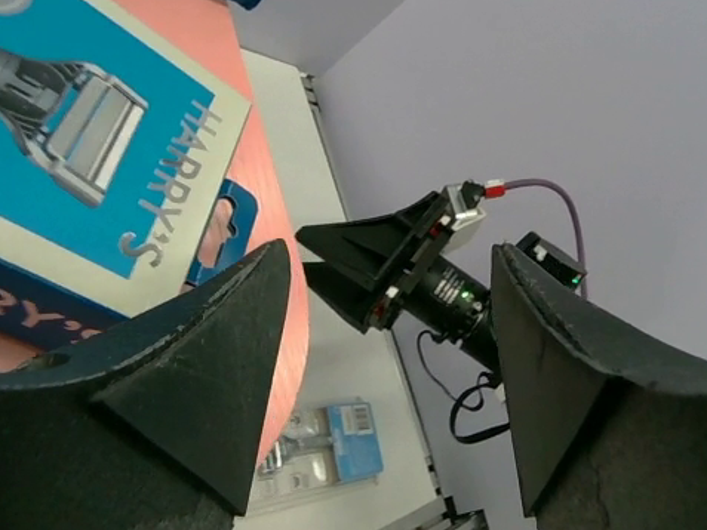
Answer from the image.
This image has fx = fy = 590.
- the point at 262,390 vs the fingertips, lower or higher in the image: lower
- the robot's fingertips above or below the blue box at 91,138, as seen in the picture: below
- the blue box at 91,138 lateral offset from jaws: 9 centimetres to the left
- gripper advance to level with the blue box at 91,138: 4 centimetres
